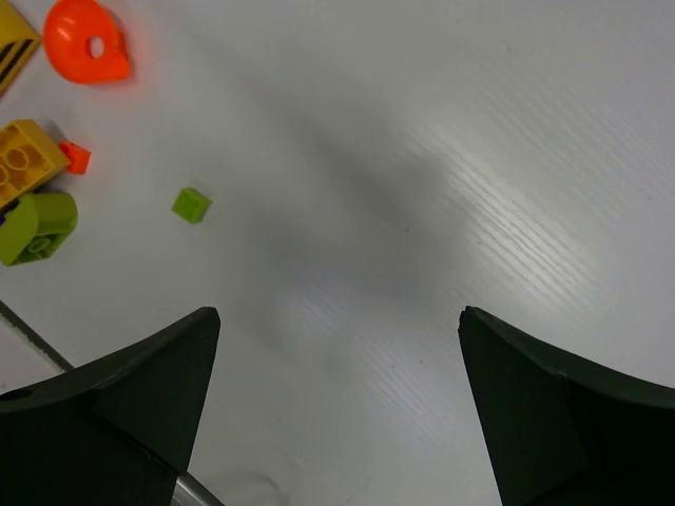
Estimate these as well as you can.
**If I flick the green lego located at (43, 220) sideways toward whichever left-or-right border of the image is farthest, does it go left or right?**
right

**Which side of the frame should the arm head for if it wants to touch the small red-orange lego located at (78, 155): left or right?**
left

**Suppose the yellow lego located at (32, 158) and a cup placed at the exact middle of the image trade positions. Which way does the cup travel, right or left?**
left

